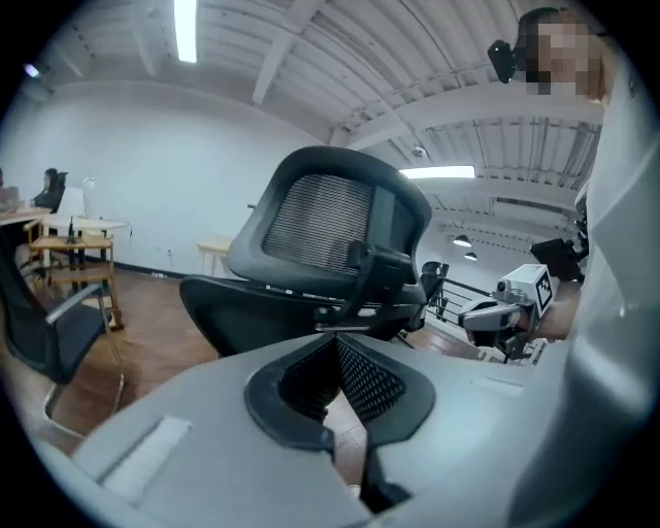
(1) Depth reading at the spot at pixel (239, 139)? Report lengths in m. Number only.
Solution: 1.60
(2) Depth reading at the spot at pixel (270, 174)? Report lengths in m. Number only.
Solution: 1.99
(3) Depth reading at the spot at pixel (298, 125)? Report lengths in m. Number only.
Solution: 1.86
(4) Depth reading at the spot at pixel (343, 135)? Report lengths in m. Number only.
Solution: 2.17
